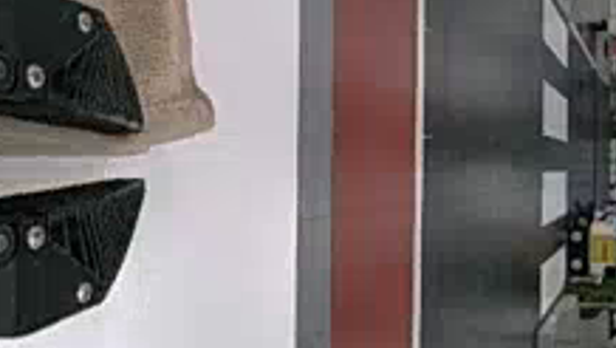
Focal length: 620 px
The distance from the camera to the surface at <317, 281> is 7 ft.
The surface at <419, 46> has a depth from the camera of 10 ft.
Of the surface at <560, 270> and the surface at <447, 343>, the one in front from the camera's view is the surface at <447, 343>.
The surface at <560, 270> and the surface at <317, 281> are 21 ft apart.
Between the surface at <278, 123> and the surface at <490, 176>, the one that comes first in depth is the surface at <278, 123>.
distance from the surface at <436, 312> to the surface at <419, 46> is roughly 5 ft
The range from the camera to the surface at <436, 312> is 11 ft.
The real-world distance between the surface at <278, 123> and the surface at <447, 343> is approximately 11 ft.
